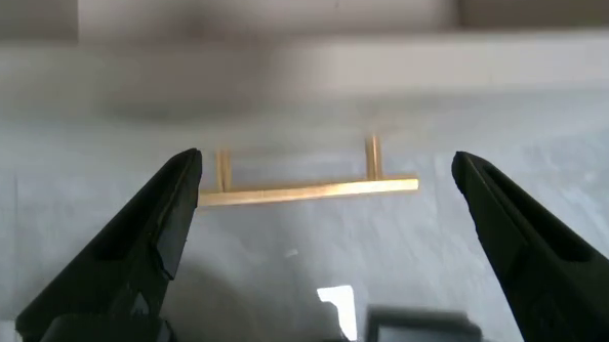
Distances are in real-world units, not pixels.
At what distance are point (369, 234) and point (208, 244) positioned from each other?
0.320 meters

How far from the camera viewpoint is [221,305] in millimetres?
642

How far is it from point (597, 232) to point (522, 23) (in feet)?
2.346

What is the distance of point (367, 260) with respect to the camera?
2.202 feet

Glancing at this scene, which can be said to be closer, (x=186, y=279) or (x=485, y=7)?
(x=485, y=7)

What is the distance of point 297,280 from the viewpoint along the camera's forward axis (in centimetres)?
65.4

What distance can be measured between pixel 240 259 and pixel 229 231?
2.30 inches

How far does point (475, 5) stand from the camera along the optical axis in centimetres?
27.0

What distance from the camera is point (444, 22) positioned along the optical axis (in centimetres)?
29.9

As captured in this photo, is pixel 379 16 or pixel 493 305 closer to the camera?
pixel 379 16

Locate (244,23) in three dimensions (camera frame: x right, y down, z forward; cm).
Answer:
(-5.2, -12.9, 29.1)

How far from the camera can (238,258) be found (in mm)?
648

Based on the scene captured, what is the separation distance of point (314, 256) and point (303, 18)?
471mm

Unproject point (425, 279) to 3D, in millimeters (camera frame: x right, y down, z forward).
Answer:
(245, 218, 677)

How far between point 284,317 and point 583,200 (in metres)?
0.676

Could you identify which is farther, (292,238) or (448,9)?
(292,238)

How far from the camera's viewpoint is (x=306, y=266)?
2.139 ft

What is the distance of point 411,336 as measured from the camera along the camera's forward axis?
0.630m

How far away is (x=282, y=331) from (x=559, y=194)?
0.639 m

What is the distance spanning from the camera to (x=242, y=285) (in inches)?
25.70

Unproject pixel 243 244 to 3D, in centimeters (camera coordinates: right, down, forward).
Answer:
(-11.9, 14.3, 65.5)
